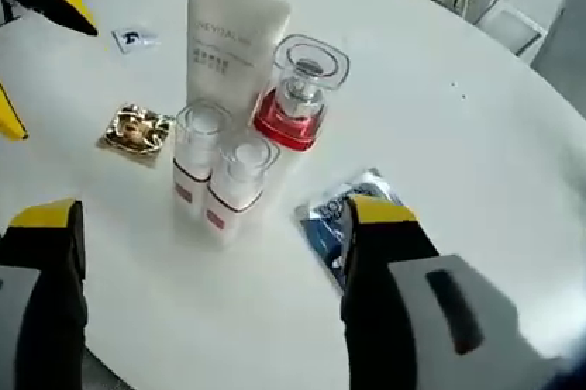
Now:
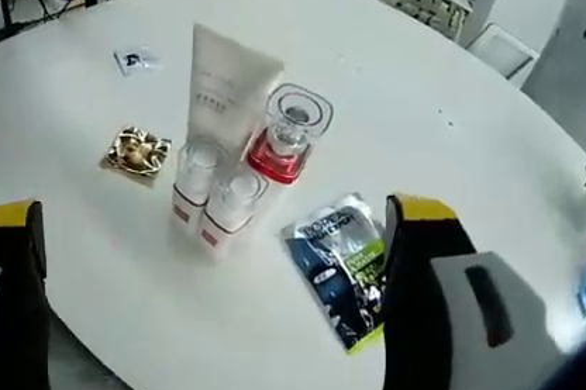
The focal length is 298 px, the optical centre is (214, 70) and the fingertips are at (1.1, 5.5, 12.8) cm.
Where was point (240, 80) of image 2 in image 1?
[242, 31]
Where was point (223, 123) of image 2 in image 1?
[225, 82]
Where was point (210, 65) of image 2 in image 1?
[208, 15]
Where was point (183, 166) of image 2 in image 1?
[183, 135]
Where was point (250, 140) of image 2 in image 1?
[256, 101]
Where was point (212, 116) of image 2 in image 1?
[212, 75]
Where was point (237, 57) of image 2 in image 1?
[238, 3]
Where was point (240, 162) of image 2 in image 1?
[247, 127]
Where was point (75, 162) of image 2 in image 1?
[72, 145]
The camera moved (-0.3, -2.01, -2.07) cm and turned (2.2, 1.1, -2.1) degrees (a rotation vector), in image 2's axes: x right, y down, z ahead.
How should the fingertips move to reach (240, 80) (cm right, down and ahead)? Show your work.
In image 1: (242, 31)
Lens distortion: small
Without the rotation = (242, 31) rotated by (-2.2, -1.1, 2.1) degrees = (237, 44)
Disparity in y = 44 - 80 = -36 px
Pixels from centre = 44 - 70 = -26 px
Depth = (focal length · move down - pixels from centre · move ahead) / disparity = (298 · (-2.01) - (-26) · (-2.07)) / (-36) = (-598.98 - 53.82) / (-36) = -652.8 / (-36) = 18.1 cm
Right of the camera = (x - centre x) · depth / focal length = (240 - 214) · 18.1 / 298 = 1.6 cm
Down from the camera = (y - centre y) · depth / focal length = (80 - 70) · 18.1 / 298 = 0.6 cm
From the fingertips = (right, down, depth) - fingertips = (1.6, 0.6, 18.1) - (1.1, 5.5, 12.8) = (0.5, -4.9, 5.3) cm
Between the fingers? no
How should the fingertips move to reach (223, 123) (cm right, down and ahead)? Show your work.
In image 1: (225, 82)
Lens distortion: small
Without the rotation = (225, 82) rotated by (-2.2, -1.1, 2.1) degrees = (219, 94)
Disparity in y = 94 - 123 = -29 px
Pixels from centre = 94 - 70 = 24 px
Depth = (focal length · move down - pixels from centre · move ahead) / disparity = (298 · (-2.01) - 24 · (-2.07)) / (-29) = (-598.98 - (-49.68)) / (-29) = -549.3 / (-29) = 18.9 cm
Right of the camera = (x - centre x) · depth / focal length = (223 - 214) · 18.9 / 298 = 0.6 cm
Down from the camera = (y - centre y) · depth / focal length = (123 - 70) · 18.9 / 298 = 3.4 cm
From the fingertips = (right, down, depth) - fingertips = (0.6, 3.4, 18.9) - (1.1, 5.5, 12.8) = (-0.5, -2.1, 6.1) cm
Between the fingers? no
